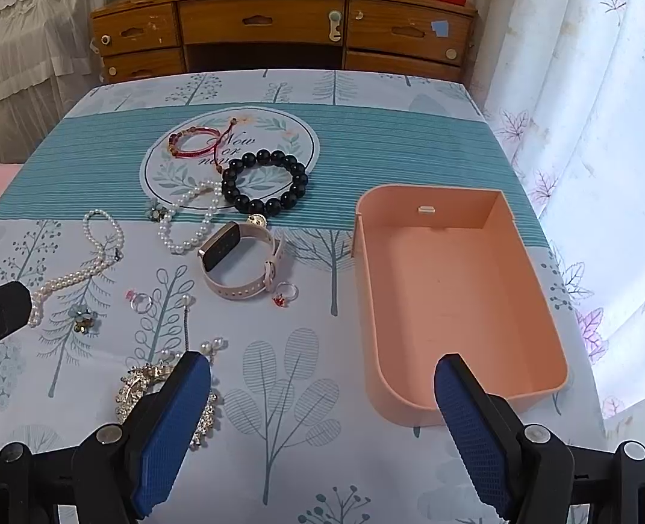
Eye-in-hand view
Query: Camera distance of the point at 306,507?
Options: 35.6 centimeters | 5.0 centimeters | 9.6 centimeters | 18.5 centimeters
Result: 18.5 centimeters
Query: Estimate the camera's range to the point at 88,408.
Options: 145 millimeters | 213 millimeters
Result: 213 millimeters
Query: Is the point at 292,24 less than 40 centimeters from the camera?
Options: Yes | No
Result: No
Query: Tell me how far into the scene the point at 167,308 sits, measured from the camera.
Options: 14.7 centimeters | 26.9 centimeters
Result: 26.9 centimeters
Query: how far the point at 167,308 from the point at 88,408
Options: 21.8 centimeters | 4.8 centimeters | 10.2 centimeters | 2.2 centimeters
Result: 10.2 centimeters
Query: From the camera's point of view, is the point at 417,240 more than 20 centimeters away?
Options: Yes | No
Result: Yes
